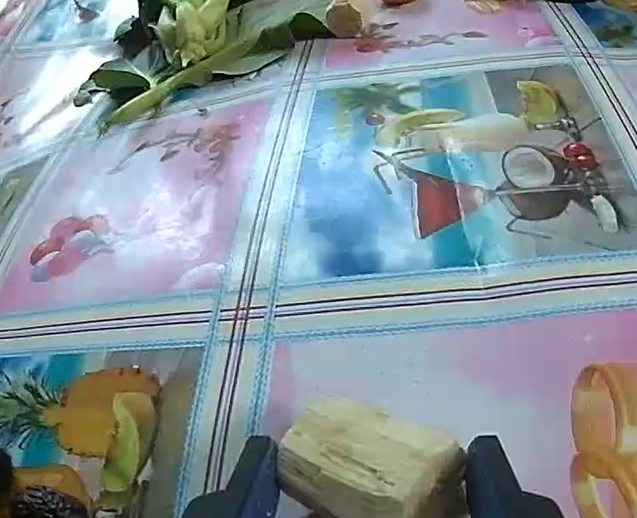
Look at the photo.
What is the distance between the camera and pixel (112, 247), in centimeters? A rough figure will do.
About 22 centimeters.
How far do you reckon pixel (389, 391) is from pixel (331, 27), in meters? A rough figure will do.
About 0.23 meters.
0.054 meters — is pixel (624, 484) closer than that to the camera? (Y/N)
N.
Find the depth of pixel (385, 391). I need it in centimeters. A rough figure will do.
About 14 centimeters.
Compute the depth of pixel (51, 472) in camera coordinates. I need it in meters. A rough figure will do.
About 0.15 meters.
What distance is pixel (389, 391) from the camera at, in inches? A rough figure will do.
About 6 inches.
